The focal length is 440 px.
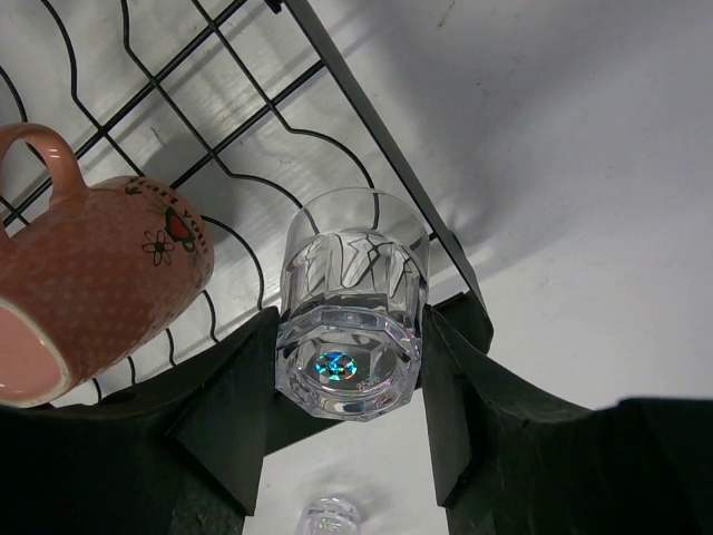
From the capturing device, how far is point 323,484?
82mm

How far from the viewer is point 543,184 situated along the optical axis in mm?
212

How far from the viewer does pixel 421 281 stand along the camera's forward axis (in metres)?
0.155

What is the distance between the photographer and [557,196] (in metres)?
0.214

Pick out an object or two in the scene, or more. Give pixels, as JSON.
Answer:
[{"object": "clear glass", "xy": [351, 305]}]

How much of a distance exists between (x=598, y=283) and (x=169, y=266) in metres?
0.213

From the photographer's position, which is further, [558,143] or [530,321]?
[530,321]

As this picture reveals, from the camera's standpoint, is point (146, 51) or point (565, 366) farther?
point (565, 366)

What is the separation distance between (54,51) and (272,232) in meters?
0.126

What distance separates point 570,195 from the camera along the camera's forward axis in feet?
0.699

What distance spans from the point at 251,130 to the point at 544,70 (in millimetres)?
134

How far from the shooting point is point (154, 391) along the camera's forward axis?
76mm

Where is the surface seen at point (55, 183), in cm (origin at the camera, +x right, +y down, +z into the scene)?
(-12.8, -3.4, 17.9)

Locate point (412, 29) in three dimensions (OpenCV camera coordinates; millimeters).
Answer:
(20, -101, 185)

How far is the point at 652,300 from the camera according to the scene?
23.6cm

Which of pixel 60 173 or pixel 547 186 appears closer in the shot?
pixel 60 173

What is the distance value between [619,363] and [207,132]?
0.858 ft

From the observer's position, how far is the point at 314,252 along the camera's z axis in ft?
0.497
